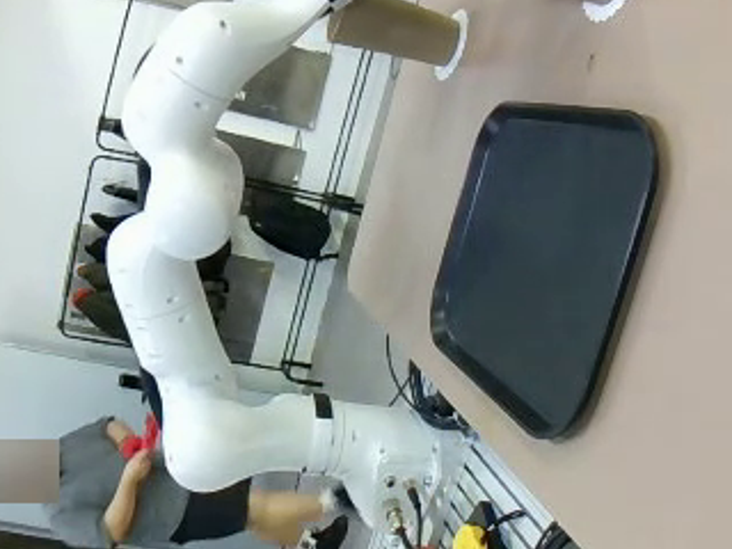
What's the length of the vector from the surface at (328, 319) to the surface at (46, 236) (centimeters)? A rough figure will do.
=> Approximately 166 centimeters
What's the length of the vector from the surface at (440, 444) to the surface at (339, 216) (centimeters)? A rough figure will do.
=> Approximately 353 centimeters
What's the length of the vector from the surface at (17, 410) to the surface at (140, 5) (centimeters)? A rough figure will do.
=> Approximately 229 centimeters
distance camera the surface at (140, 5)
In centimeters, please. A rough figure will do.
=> Approximately 428 centimeters
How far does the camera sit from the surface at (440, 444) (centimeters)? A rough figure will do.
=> Approximately 113 centimeters
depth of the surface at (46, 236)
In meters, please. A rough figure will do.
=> Approximately 4.40 meters
